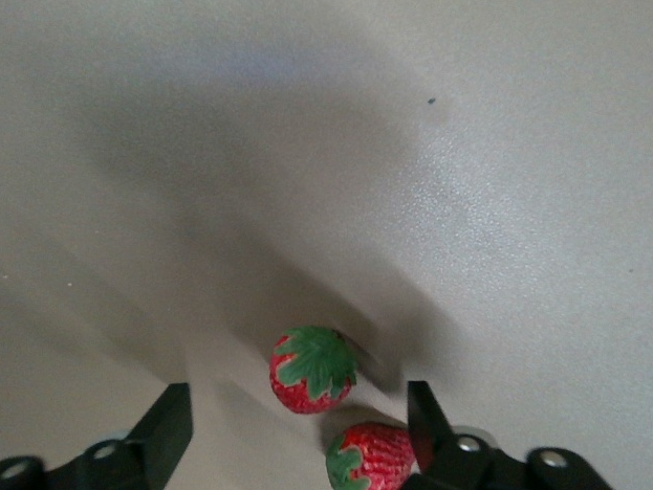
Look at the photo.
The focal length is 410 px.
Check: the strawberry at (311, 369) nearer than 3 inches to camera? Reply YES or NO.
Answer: NO.
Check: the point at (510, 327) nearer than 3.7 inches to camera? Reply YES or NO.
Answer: NO.
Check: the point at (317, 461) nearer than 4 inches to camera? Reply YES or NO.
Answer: NO.
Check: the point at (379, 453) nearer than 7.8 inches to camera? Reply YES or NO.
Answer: YES.
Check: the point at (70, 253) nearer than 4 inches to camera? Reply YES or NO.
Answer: NO.
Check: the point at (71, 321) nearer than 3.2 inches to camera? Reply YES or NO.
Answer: NO.
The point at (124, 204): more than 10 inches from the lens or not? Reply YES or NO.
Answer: NO.
